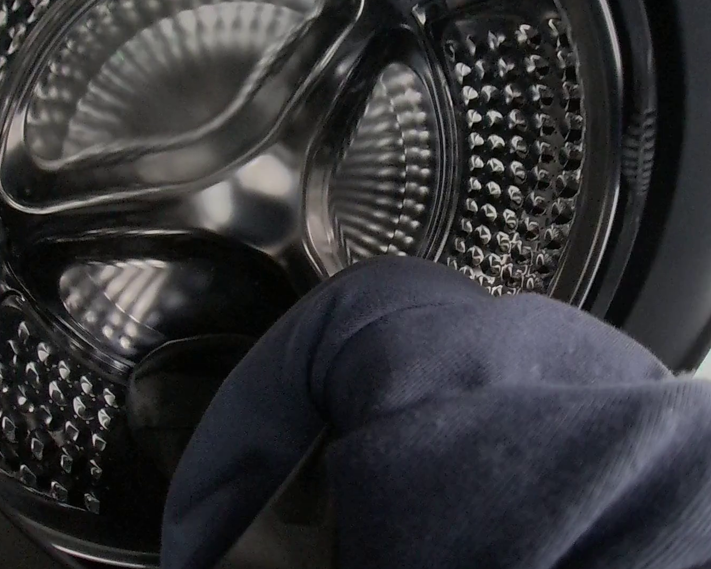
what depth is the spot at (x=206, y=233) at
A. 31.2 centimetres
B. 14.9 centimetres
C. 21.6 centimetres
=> C.
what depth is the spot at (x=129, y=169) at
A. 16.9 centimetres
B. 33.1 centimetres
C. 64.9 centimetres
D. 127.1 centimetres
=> A.
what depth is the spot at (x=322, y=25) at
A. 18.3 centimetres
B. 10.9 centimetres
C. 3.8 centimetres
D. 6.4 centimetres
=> A.
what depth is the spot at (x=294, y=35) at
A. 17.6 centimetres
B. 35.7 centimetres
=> A.
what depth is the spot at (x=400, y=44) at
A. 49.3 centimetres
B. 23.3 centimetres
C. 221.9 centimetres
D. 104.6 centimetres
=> B.
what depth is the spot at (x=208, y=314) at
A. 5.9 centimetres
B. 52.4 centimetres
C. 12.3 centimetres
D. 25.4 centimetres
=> D.
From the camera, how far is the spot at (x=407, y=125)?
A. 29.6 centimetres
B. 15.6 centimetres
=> A.
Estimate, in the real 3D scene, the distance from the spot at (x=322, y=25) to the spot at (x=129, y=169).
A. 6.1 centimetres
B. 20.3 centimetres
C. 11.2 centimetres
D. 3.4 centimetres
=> B.
